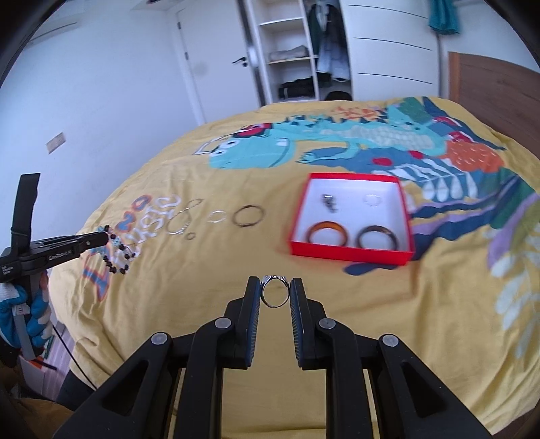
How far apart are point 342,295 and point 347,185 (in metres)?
0.27

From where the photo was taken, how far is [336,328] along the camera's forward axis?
0.07 meters

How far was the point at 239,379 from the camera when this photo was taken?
0.22 meters

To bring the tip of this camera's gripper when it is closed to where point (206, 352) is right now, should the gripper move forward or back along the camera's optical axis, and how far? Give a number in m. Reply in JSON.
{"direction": "back", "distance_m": 0.072}

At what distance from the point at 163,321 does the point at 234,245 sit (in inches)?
7.76

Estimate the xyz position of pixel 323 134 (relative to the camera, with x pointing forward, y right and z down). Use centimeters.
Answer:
(69.9, 17.8, -35.3)

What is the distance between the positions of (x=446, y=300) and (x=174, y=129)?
252.5cm

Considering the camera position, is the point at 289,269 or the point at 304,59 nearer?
the point at 289,269

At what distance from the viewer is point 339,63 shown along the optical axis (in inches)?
44.11

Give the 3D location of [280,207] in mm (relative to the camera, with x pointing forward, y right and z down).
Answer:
(450, 13, -50)

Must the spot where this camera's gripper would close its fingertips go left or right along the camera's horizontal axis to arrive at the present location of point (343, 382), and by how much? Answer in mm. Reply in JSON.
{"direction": "right", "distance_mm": 18}

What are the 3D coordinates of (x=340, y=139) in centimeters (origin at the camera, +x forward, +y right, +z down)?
(64.7, 22.8, -31.5)

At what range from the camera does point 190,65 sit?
171.6cm

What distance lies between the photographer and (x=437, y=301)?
0.721 feet

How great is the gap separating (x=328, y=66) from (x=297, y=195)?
1398 mm

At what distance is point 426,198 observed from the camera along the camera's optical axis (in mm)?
367

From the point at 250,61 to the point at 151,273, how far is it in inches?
82.07

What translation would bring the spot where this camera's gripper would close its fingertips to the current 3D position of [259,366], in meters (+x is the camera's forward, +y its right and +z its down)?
(0.099, -0.021, 0.140)

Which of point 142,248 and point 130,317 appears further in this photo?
point 142,248

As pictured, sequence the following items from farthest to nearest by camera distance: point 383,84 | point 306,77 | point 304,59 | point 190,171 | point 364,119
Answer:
point 306,77 → point 304,59 → point 383,84 → point 364,119 → point 190,171

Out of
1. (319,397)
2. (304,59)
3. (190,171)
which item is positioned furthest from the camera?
(304,59)

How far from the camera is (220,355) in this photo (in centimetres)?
6.1

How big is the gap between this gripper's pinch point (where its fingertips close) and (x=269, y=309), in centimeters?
17.7

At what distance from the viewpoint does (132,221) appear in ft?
1.74

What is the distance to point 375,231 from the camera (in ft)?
1.15

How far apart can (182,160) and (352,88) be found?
131.3cm

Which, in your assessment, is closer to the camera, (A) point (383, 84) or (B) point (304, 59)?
(A) point (383, 84)
